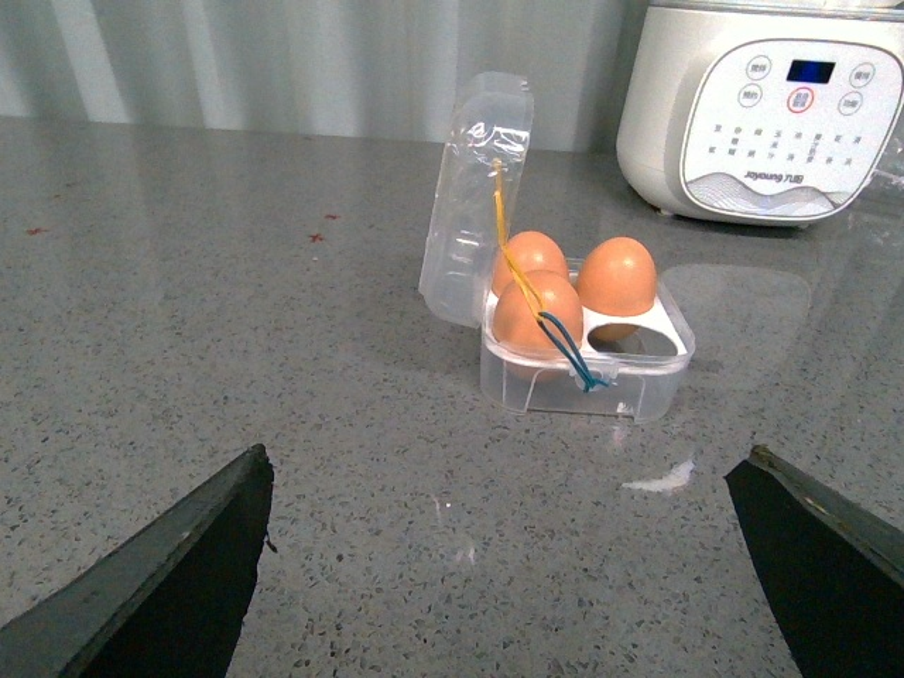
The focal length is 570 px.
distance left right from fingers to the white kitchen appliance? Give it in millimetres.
right: 229 mm
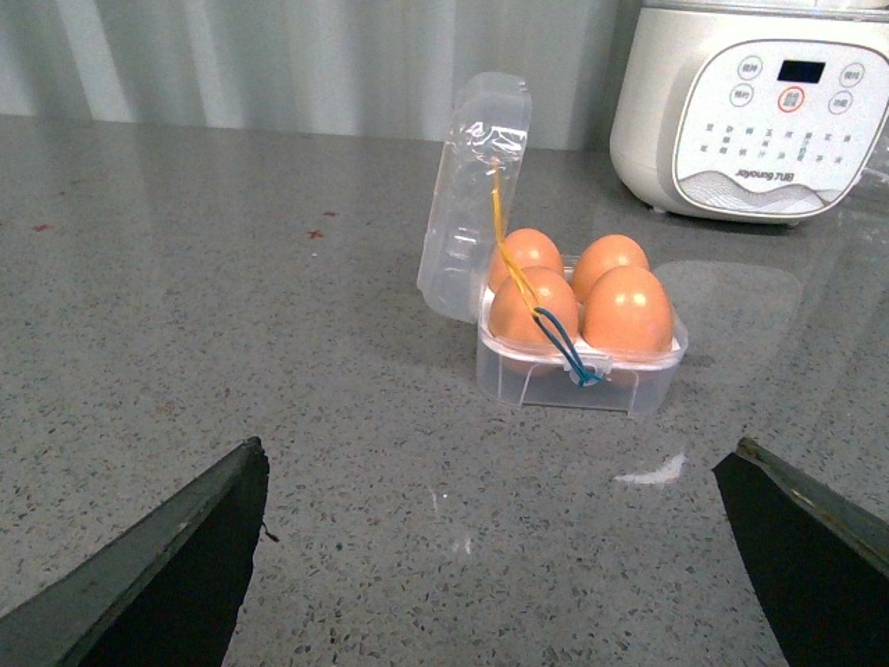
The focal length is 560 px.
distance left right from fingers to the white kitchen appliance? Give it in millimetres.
right: 232 mm
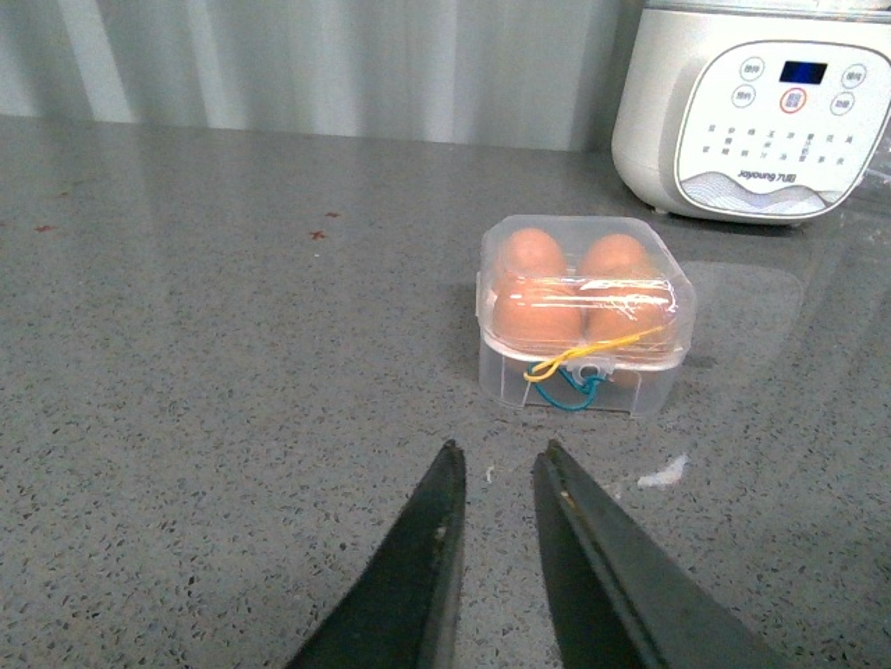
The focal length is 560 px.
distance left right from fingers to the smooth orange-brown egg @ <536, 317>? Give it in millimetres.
right: 33 mm
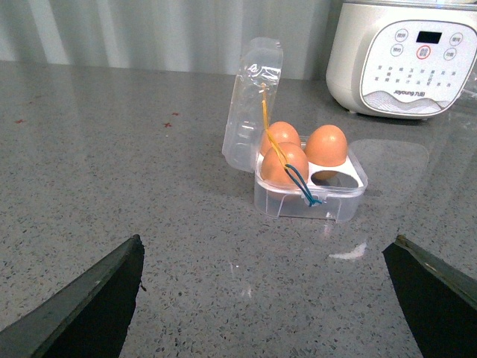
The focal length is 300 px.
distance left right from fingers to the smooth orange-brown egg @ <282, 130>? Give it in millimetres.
right: 34 mm
